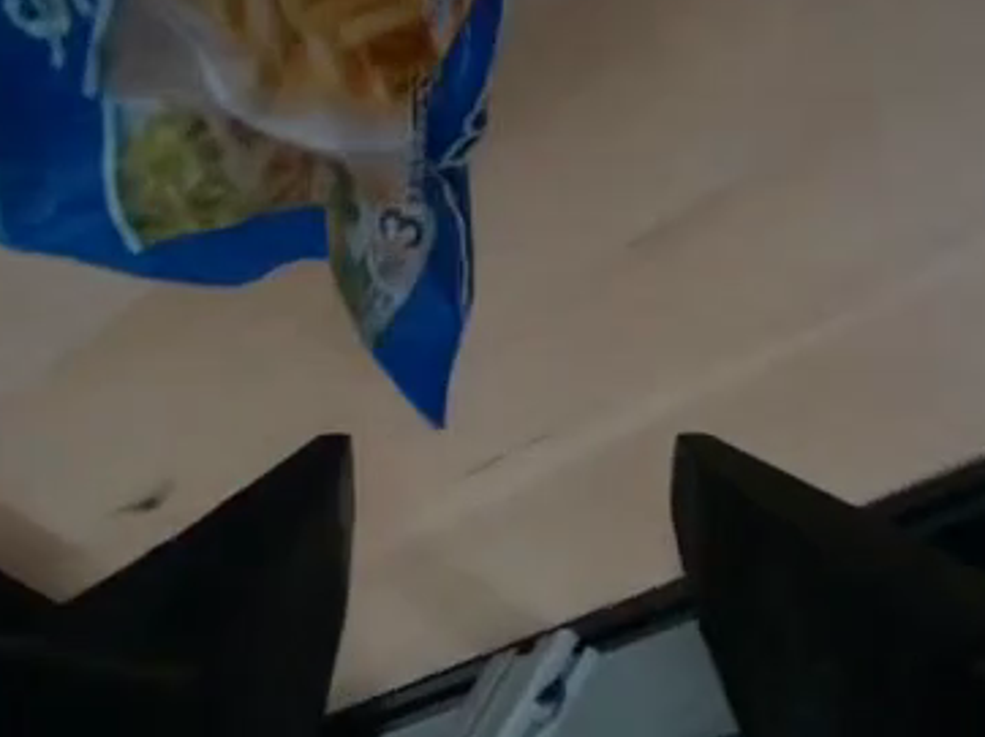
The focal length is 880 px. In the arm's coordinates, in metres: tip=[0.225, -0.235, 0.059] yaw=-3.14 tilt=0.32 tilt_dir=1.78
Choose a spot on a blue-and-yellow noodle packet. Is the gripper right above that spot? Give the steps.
Blue-and-yellow noodle packet: at (126, 31)
Where the gripper would land: (476, 208)
Error right in the image ≈ -0.040 m
Error up in the image ≈ 0.053 m
Image right, in the arm's axes = (cos(yaw), sin(yaw)) = (cos(-3.14), sin(-3.14)) = (-1.000, -0.002)
Image up, in the arm's axes = (-sin(yaw), cos(yaw)) = (0.002, -1.000)
Move = error right × image right + error up × image up = -0.040 × (-1.000, -0.002) + 0.053 × (0.002, -1.000) = (0.040, -0.053) m
Goal = tip + move = (0.225, -0.235) + (0.040, -0.053) = (0.265, -0.288) m
Length of the move = √(0.040² + (-0.053)²) = 0.066 m
Lined up (within 0.02 m)? 0.066 ≥ 0.02, so no
